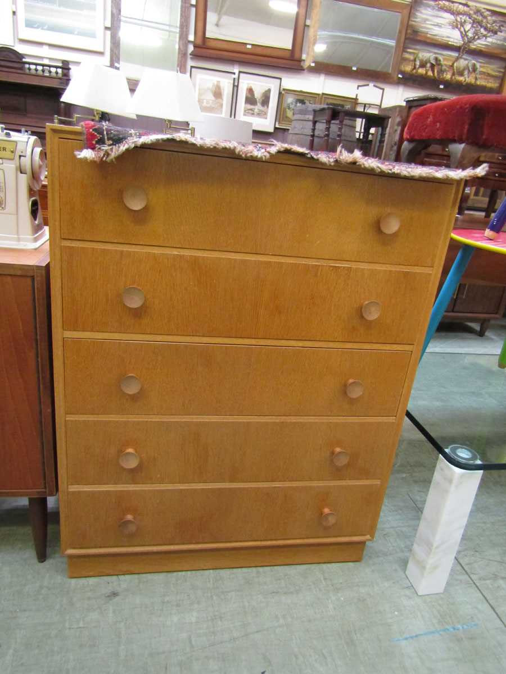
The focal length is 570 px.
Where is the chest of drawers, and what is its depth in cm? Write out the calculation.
Location: (233, 353)
Opposite edges: (166, 568), (290, 157)
Apparent size = sqrt((290 - 166)^2 + (568 - 157)^2) = 429 px
Real size ≈ 96.5 cm
Distance = focal length * real size / apparent size = 570 * 96.5 / 429 = 128.2 cm
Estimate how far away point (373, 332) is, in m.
1.314
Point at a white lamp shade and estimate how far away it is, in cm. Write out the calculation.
Location: (166, 96)
Opposite edges: (137, 87), (199, 108)
Apparent size = sqrt((199 - 137)^2 + (108 - 87)^2) = 65 px
Real size ≈ 27.0 cm
Distance = focal length * real size / apparent size = 570 * 27.0 / 65 = 236.8 cm
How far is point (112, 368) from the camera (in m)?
1.248
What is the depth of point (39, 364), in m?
1.265
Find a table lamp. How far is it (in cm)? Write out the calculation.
Location: (98, 91)
Opposite edges: (69, 83), (130, 100)
Apparent size = sqrt((130 - 69)^2 + (100 - 83)^2) = 63 px
Real size ≈ 26.8 cm
Distance = focal length * real size / apparent size = 570 * 26.8 / 63 = 242.5 cm
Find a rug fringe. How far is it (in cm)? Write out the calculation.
Location: (290, 149)
Opposite edges: (78, 152), (486, 169)
Apparent size = sqrt((486 - 78)^2 + (169 - 152)^2) = 408 px
Real size ≈ 80.5 cm
Distance = focal length * real size / apparent size = 570 * 80.5 / 408 = 112.5 cm
